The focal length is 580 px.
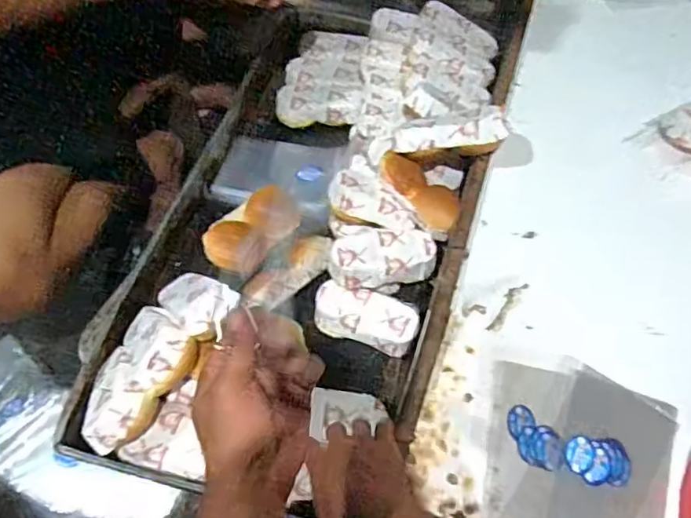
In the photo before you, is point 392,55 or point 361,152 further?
point 392,55

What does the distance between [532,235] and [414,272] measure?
6.14 inches

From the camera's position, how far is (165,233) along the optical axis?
31.46 inches

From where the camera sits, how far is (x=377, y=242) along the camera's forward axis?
0.747 metres

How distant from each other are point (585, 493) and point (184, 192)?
0.629m

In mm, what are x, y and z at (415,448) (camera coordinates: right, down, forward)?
(70, 189, 576)

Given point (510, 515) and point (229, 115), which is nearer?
point (510, 515)

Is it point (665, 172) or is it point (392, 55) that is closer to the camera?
point (665, 172)

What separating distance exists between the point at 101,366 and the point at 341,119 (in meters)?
0.518

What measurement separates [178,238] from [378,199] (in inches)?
11.22

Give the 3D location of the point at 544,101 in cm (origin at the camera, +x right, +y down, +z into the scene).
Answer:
(29.9, -23.7, 85.3)

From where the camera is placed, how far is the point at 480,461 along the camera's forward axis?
22.50 inches

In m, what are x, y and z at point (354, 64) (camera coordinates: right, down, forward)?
(0.016, -0.336, 1.002)

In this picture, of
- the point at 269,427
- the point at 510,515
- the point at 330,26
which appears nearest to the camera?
the point at 269,427

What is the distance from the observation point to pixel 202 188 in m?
0.861

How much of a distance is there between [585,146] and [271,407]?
0.627m

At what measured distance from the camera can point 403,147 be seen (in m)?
0.758

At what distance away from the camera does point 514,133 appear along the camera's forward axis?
0.808 m

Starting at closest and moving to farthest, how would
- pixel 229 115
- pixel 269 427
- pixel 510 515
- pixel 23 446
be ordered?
pixel 269 427 → pixel 510 515 → pixel 23 446 → pixel 229 115

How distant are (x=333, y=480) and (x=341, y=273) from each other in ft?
0.931

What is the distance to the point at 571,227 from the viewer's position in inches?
29.11

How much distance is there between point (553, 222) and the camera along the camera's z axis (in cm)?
73.2

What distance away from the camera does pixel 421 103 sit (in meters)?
0.815
